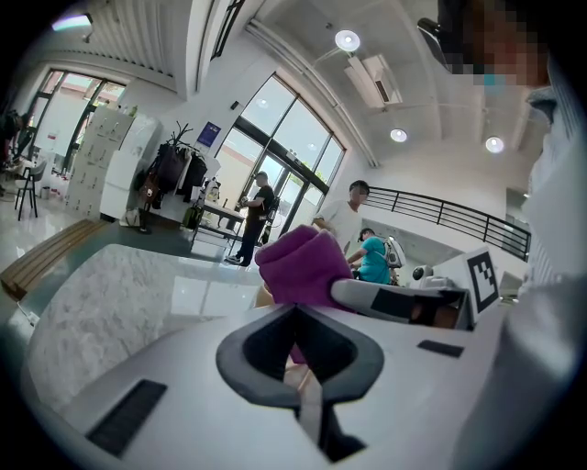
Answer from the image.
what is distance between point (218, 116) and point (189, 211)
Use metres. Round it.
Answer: 2.0
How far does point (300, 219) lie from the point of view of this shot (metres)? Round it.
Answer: 4.4
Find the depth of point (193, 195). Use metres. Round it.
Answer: 2.1
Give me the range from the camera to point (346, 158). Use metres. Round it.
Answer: 4.4
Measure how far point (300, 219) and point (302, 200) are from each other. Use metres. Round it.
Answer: 0.6
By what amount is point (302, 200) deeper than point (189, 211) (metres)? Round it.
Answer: 2.0
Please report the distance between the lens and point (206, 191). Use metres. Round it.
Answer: 2.2
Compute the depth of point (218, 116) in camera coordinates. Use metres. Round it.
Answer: 2.0
